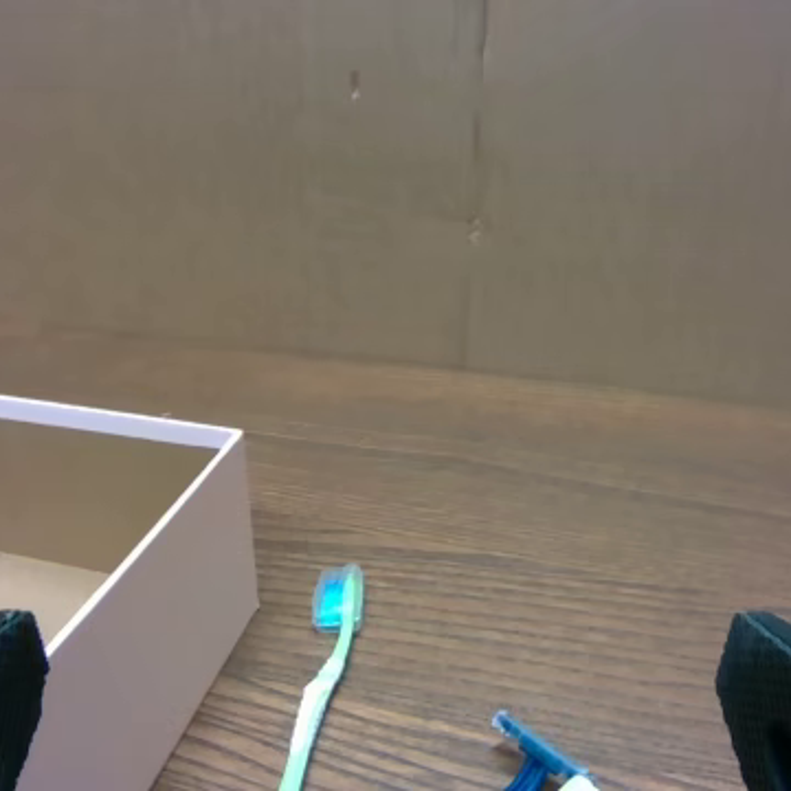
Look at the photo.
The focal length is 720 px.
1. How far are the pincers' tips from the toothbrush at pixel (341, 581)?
29.5cm
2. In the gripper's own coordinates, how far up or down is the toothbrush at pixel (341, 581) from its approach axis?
down: 17.9cm
